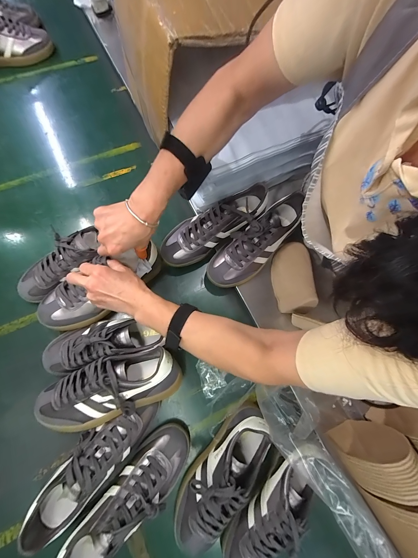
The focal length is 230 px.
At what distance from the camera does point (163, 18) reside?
0.314 metres

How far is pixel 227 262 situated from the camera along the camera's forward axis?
474 mm

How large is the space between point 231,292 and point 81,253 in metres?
0.319

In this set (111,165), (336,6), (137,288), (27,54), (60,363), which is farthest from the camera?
(27,54)

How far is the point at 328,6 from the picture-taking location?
18.1 cm

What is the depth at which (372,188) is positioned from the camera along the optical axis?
190 mm

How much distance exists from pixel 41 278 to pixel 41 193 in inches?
9.81

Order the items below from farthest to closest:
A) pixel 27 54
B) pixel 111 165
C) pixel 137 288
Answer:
pixel 27 54 → pixel 111 165 → pixel 137 288

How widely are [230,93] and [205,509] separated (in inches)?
24.29

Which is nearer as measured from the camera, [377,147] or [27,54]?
[377,147]

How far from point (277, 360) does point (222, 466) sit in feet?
0.878

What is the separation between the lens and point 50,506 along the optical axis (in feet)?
1.274

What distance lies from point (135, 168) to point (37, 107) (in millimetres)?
343

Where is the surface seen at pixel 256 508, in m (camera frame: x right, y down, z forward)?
(0.082, 0.398, 0.395)

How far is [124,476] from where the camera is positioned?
393 mm

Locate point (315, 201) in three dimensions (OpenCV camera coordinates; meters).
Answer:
(0.133, -0.096, 0.285)

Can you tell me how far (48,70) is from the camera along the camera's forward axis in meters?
0.672

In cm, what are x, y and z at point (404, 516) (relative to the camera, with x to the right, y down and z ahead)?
(27.1, 32.9, 31.6)

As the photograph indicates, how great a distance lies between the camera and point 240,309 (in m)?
0.513

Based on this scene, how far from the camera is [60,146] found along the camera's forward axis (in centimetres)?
60.1

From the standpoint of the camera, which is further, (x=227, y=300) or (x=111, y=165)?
(x=111, y=165)

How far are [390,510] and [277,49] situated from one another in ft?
1.969

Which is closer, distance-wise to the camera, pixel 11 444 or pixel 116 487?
pixel 116 487
